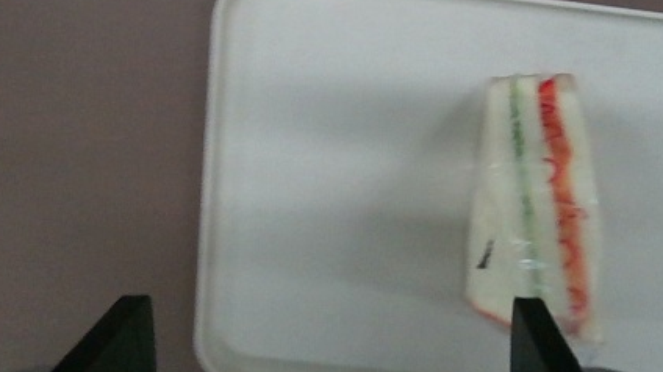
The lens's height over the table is 35 cm.
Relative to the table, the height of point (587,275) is 7 cm.
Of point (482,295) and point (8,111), point (8,111) is lower.
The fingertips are 20 cm off the table.
